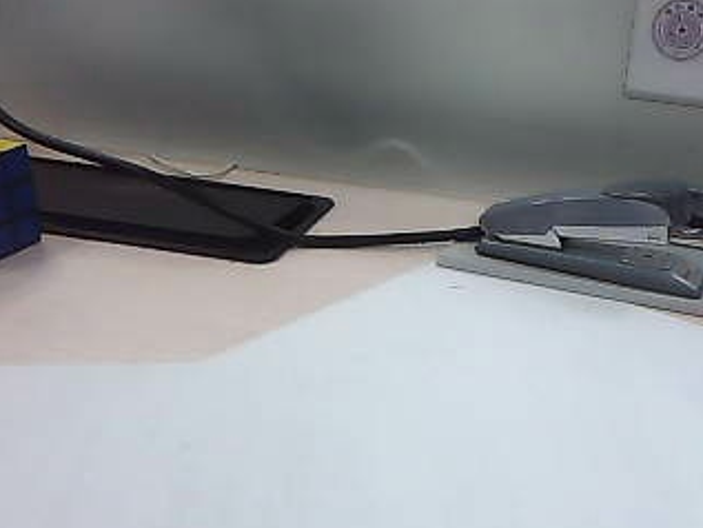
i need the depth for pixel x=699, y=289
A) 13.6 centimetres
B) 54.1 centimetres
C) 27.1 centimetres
B
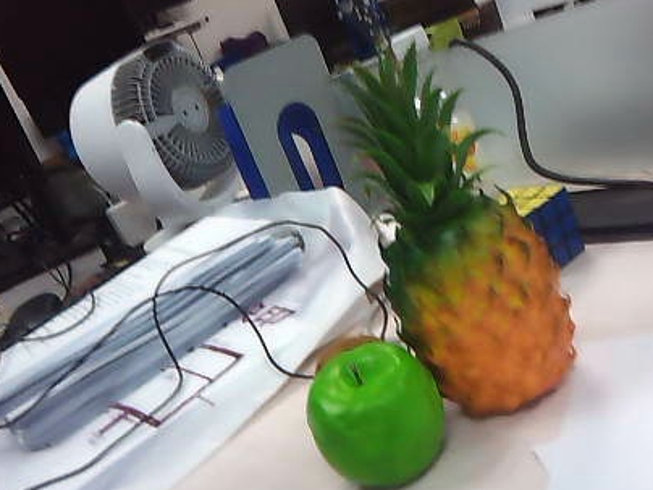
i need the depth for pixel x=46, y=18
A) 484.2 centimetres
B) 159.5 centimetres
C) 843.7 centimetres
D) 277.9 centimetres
B
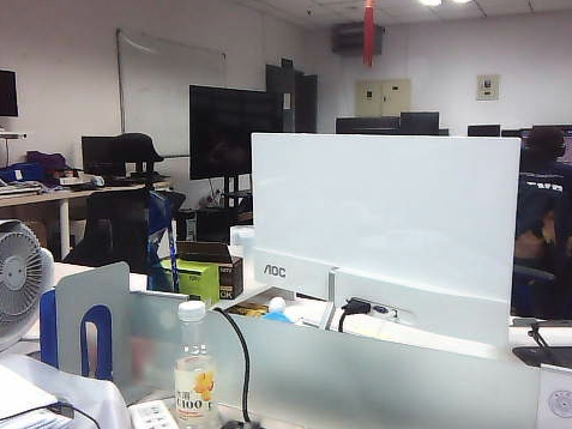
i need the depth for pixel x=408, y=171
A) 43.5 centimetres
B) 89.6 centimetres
B
